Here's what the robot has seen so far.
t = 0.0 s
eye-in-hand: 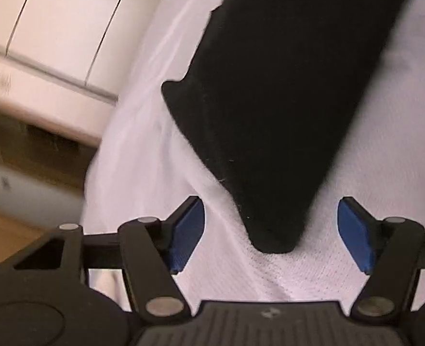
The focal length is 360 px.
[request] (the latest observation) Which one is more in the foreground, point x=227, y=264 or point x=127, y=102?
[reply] point x=227, y=264
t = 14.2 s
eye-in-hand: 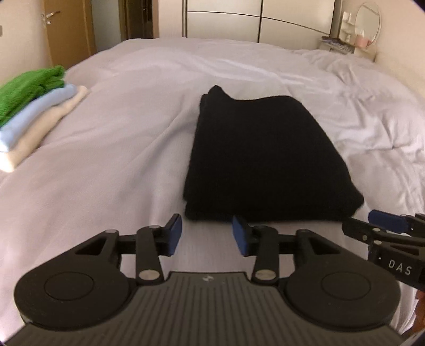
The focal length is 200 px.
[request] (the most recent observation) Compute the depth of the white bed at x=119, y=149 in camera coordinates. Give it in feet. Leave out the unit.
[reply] 0.9
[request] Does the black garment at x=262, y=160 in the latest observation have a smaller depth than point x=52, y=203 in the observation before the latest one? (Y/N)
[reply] Y
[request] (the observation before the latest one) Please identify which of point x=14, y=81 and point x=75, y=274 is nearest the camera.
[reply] point x=75, y=274
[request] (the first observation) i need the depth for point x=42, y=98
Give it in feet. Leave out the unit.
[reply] 7.3
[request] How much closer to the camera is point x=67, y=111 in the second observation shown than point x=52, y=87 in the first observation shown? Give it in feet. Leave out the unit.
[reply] 6.1
